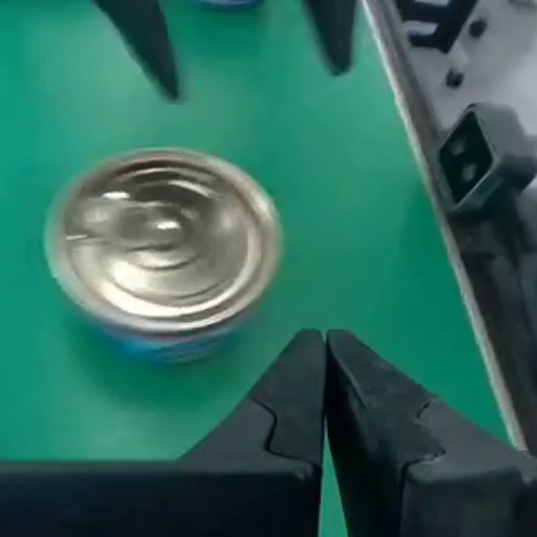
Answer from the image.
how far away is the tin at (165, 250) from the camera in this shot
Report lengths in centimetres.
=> 20.0
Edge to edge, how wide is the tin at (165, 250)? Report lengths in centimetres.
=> 8.2
